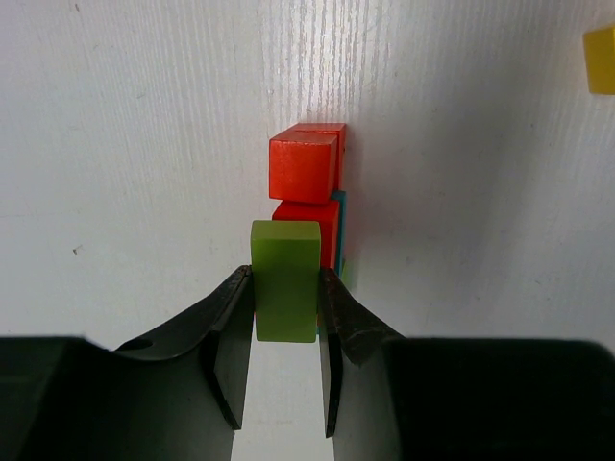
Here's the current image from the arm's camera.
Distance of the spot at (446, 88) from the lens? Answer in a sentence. From the lens, the spot at (446, 88) is about 17.2 centimeters away.
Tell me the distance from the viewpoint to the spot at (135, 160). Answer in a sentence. The spot at (135, 160) appears at a camera distance of 22.3 centimeters.
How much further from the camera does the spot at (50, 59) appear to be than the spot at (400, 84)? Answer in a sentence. Compared with the spot at (400, 84), the spot at (50, 59) is farther from the lens by 3.4 centimeters.
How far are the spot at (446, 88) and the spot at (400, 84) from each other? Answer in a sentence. From the spot at (446, 88) to the spot at (400, 84) it is 2.1 centimeters.
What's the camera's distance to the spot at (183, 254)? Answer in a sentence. The distance between the lens and the spot at (183, 254) is 24.2 centimeters.
